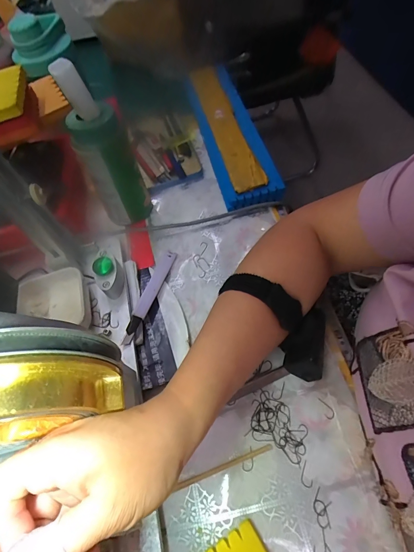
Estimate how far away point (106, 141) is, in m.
0.343
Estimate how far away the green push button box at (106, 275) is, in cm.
36.9
